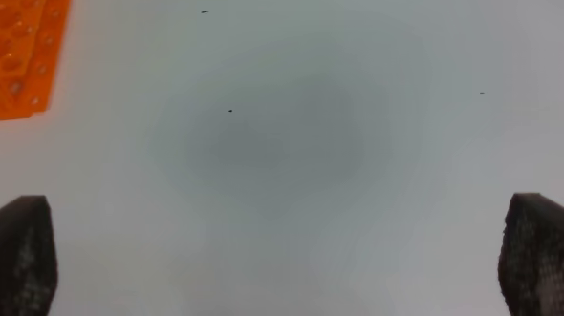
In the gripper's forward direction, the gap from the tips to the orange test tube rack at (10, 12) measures 0.38 m.
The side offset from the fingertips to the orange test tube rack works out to 0.21 m left.
